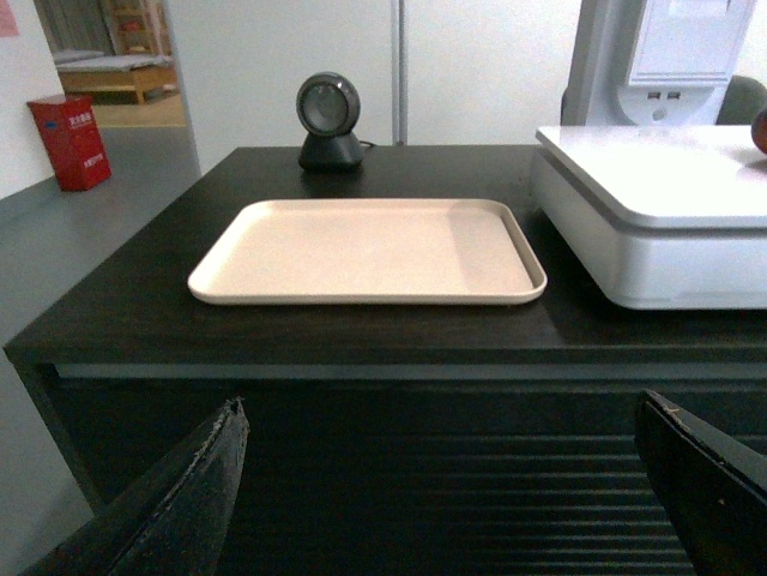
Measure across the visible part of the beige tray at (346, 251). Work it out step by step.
Actual size ≈ 30.1 cm
Edge pixels: (209, 251), (532, 251)
Apparent size = 532 - 209 = 323 px
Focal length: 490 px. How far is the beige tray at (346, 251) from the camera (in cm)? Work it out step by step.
Distance = focal length · actual size / apparent size = 490 · 30.1 / 323 = 45.7 cm
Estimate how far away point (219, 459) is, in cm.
8.8
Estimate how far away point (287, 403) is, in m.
0.36
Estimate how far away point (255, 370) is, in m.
0.36
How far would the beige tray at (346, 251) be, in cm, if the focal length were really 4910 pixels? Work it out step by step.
Distance = focal length · actual size / apparent size = 4910 · 30.1 / 323 = 457.6 cm
